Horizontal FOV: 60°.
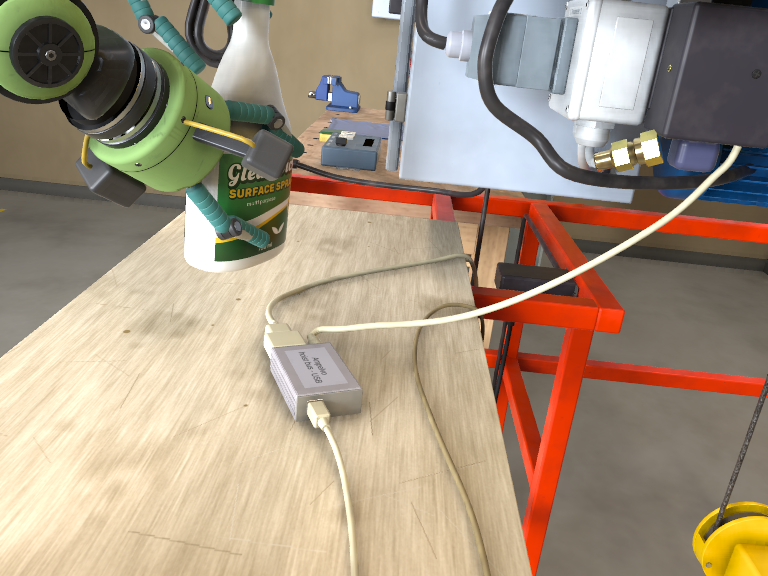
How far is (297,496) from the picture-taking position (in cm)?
41.3

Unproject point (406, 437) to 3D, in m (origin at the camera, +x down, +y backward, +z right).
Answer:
(0.109, -0.483, 0.016)

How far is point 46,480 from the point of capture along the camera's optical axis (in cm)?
40.4

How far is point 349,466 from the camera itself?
446 mm

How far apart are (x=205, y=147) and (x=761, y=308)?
12.531 ft

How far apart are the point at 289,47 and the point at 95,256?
63.86 inches

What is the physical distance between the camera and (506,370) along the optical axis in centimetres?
136.6

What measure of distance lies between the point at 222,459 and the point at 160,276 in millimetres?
335

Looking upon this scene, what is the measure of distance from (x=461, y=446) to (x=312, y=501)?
12.3cm

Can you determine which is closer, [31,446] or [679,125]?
[31,446]

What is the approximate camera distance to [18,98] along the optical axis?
1.156ft

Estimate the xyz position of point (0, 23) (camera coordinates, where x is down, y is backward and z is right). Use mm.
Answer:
(-128, -321, -185)

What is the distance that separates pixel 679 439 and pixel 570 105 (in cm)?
203.5

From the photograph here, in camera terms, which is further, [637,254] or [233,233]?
[637,254]

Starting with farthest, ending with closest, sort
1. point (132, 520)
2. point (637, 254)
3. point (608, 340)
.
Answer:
point (637, 254)
point (608, 340)
point (132, 520)

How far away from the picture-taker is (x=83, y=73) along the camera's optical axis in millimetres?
365

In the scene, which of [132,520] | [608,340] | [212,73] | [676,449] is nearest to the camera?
[132,520]

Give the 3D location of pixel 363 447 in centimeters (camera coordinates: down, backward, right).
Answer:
(11.2, -46.7, -1.4)

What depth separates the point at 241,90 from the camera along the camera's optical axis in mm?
506

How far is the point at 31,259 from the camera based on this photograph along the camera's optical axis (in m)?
3.22

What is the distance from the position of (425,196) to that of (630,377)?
1.951 feet

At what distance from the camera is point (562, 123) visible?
738 millimetres

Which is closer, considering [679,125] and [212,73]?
[679,125]
